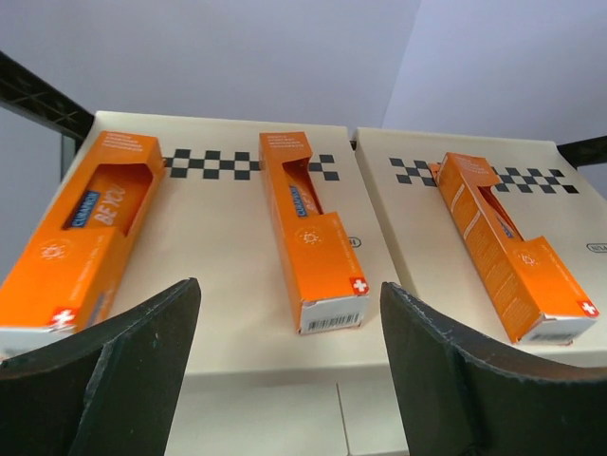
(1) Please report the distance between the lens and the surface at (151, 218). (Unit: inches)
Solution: That's 9.8 in.
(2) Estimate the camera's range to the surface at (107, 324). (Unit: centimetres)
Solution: 9.7 cm or so.
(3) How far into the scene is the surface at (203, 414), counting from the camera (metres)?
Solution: The surface at (203, 414) sits about 0.352 m away.
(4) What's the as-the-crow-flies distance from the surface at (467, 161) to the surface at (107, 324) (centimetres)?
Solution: About 28.6 cm, straight-line.
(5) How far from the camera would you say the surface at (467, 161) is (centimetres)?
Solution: About 30.1 cm from the camera.
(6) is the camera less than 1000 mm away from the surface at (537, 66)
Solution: yes
